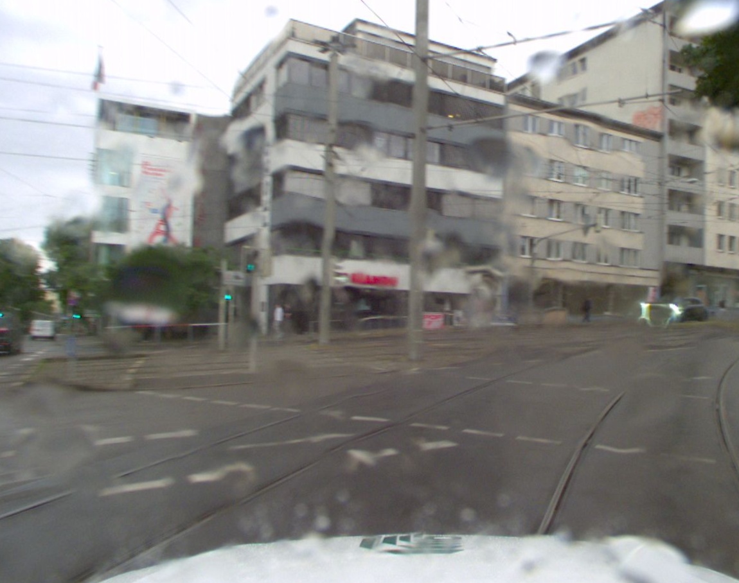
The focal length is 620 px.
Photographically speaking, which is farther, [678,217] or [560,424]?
[678,217]

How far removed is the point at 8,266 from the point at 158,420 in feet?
252

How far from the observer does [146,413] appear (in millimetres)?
8774

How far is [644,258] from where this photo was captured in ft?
153

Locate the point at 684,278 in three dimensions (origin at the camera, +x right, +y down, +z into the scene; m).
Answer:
(26.33, -1.07, 50.45)

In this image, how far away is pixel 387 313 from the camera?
1497 inches

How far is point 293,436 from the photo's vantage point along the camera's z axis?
720cm

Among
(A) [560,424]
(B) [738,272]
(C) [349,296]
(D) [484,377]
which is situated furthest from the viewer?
(B) [738,272]

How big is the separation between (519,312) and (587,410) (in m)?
29.3

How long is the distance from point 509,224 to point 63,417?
3530 cm

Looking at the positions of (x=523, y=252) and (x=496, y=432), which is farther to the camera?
(x=523, y=252)

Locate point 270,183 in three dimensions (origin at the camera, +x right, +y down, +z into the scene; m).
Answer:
(-5.47, -6.02, 35.73)

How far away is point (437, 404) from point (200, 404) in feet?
11.7

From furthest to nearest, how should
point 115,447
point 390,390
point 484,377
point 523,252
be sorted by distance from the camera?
point 523,252 → point 484,377 → point 390,390 → point 115,447

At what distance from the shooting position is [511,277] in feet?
143

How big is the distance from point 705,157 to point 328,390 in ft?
161

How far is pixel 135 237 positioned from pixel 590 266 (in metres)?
31.6

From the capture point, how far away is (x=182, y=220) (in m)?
43.9

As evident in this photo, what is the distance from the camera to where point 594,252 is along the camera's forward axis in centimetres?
4429

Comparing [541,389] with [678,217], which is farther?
[678,217]

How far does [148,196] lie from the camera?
4316 centimetres

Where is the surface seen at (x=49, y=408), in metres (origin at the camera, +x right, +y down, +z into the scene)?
(-4.76, 1.73, 9.57)

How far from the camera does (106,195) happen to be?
1658 inches
